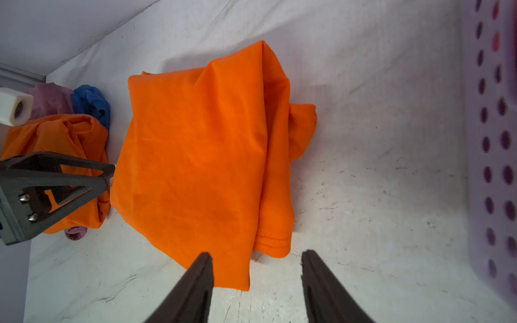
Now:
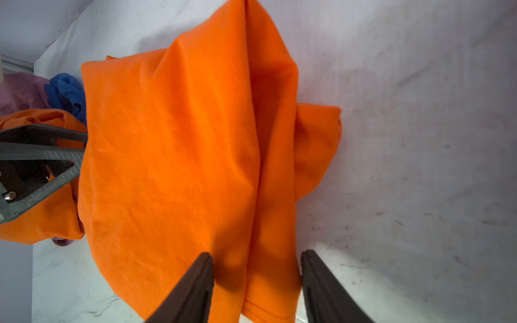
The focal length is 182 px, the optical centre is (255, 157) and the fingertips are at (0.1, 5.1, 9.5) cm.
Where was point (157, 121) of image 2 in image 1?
[196, 116]
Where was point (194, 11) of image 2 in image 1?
[213, 42]
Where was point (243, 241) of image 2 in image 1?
[258, 188]
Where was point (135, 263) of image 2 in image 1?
[172, 219]
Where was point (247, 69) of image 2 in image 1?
[262, 82]
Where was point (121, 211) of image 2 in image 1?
[159, 184]
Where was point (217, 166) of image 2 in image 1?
[241, 142]
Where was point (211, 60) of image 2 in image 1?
[240, 77]
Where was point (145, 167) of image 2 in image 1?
[182, 149]
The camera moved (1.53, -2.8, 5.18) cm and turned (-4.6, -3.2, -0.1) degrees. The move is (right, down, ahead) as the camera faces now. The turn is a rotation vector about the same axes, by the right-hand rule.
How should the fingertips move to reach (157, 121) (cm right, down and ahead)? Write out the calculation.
Match in image 1: (196, 116)
Lens distortion: small
Without the rotation = (196, 116) rotated by (4.6, 3.2, 0.1) degrees = (206, 101)
Parallax in x = 206 - 157 = 49 px
Pixels from centre = 206 - 255 = -49 px
Depth = (focal length * move right - pixels from centre * move ahead) / parallax = (182 * 1.53 - (-49) * 5.18) / 49 = (278.46 - (-253.82)) / 49 = 532.28 / 49 = 10.9 cm
Right of the camera ≈ -5.9 cm
Down from the camera ≈ -2.0 cm
Offset = (right, down, depth) - fingertips = (-5.9, -2.0, 10.9) - (0.1, 5.1, 9.5) = (-6.0, -7.1, 1.4) cm
If I closed now, would that point be between the fingertips? no
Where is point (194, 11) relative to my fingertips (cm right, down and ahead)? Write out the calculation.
Match in image 1: (213, 42)
Lens distortion: small
Without the rotation = (213, 42) rotated by (4.6, 3.2, 0.1) degrees = (222, 22)
Parallax in x = 222 - 194 = 28 px
Pixels from centre = 222 - 255 = -33 px
Depth = (focal length * move right - pixels from centre * move ahead) / parallax = (182 * 1.53 - (-33) * 5.18) / 28 = (278.46 - (-170.94)) / 28 = 449.4 / 28 = 16.1 cm
Right of the camera ≈ -5.4 cm
Down from the camera ≈ -12.1 cm
Offset = (right, down, depth) - fingertips = (-5.4, -12.1, 16.1) - (0.1, 5.1, 9.5) = (-5.5, -17.2, 6.6) cm
If I closed now, would that point be between the fingertips? no
